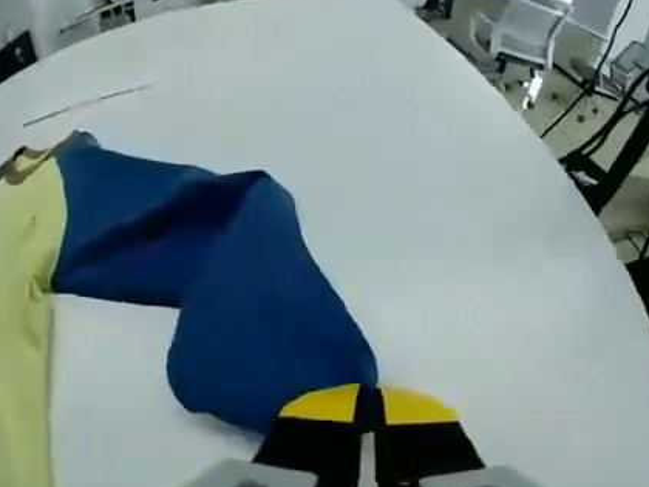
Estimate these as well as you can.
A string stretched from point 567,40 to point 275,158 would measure 313.2cm.
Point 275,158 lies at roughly 25.5cm from the camera.
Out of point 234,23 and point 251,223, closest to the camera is point 251,223.
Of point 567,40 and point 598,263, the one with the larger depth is point 567,40.
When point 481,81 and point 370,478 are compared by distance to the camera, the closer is point 370,478.
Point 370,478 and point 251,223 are 14.8cm apart.
